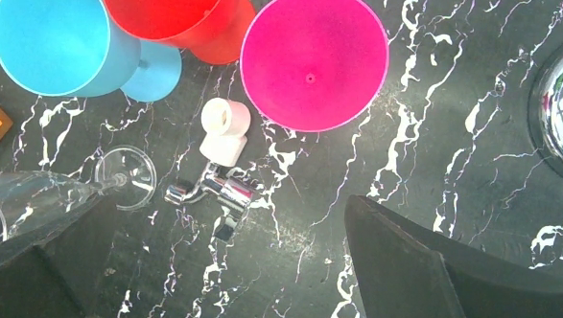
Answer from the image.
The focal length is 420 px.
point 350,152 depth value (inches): 16.0
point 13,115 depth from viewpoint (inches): 16.8
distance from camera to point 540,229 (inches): 15.9
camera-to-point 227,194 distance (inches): 15.5
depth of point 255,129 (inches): 16.2
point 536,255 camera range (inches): 16.0
